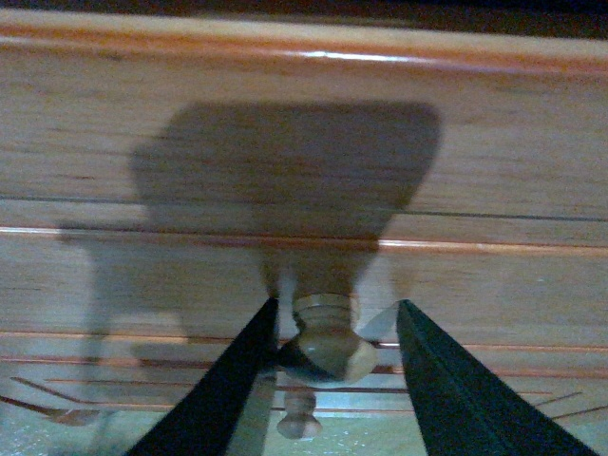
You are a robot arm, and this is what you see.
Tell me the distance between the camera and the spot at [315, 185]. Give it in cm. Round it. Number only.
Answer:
6
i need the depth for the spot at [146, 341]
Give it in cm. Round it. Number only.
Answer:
13
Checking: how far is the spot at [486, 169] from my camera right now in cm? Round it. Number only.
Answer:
6
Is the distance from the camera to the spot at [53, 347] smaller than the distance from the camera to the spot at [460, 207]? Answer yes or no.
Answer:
No
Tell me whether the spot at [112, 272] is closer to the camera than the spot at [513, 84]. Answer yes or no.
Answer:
No
